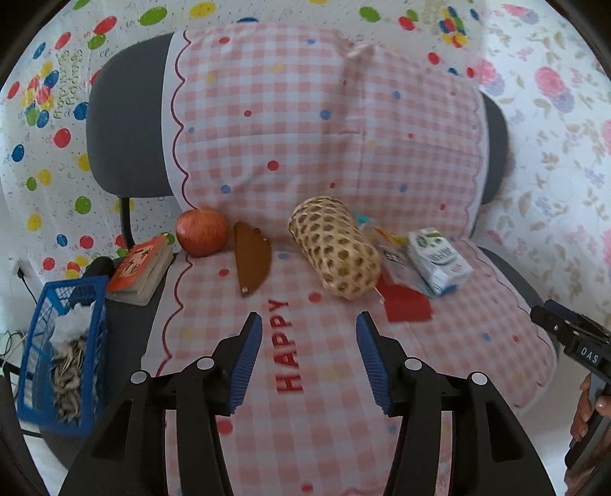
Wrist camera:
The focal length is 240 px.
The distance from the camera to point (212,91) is 232mm.
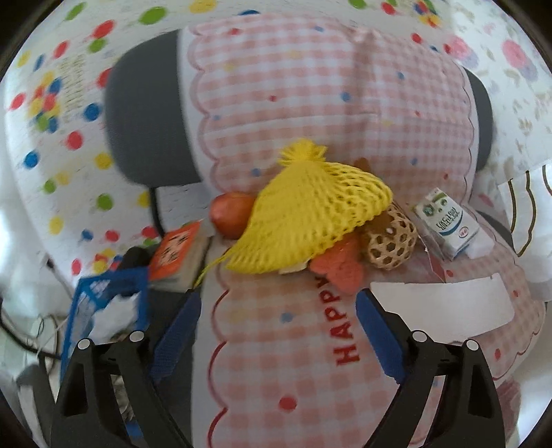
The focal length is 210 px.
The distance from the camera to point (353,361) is 161mm.
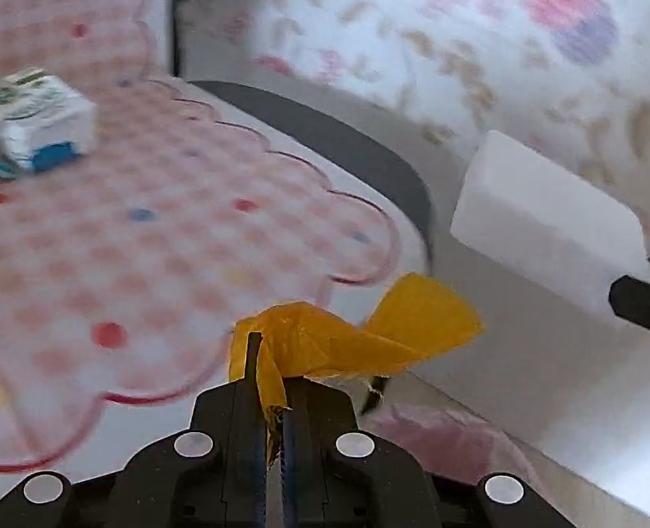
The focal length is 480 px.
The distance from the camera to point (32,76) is 328mm.
